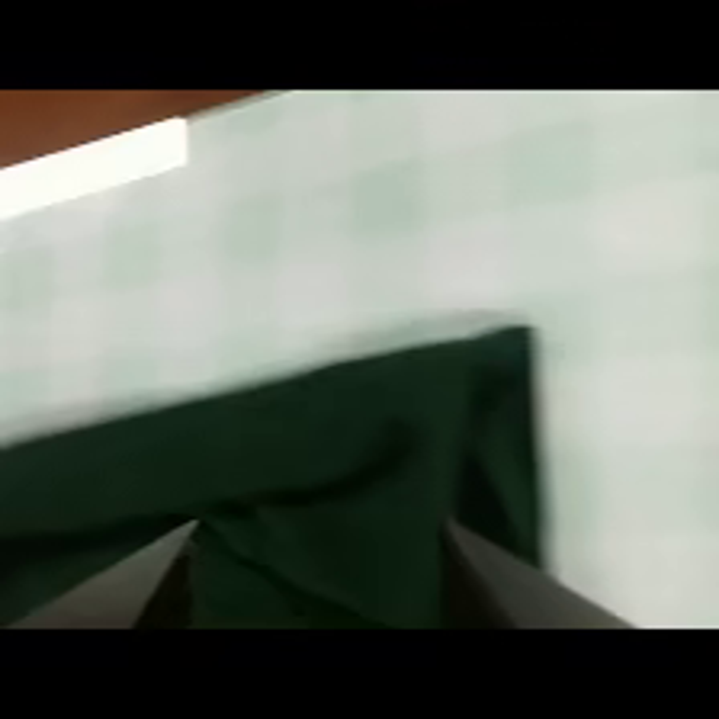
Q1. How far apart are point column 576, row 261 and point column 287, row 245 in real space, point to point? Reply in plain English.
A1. The segment joining point column 576, row 261 and point column 287, row 245 has a length of 14.6 cm.

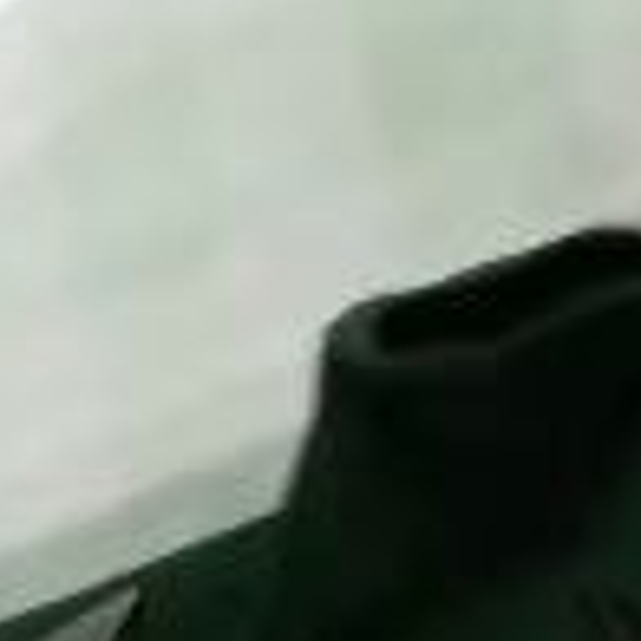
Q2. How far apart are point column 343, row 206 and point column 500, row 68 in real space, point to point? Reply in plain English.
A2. The segment joining point column 343, row 206 and point column 500, row 68 has a length of 3.9 cm.

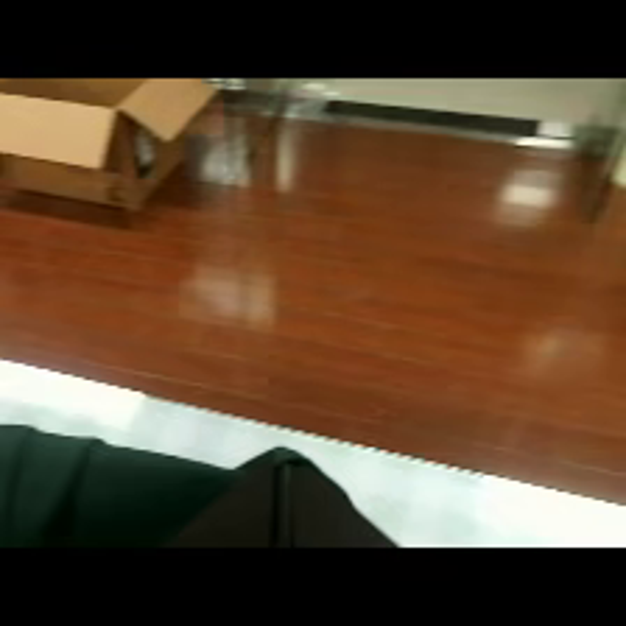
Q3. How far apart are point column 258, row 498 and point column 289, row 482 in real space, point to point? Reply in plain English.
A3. The segment joining point column 258, row 498 and point column 289, row 482 has a length of 1.5 cm.

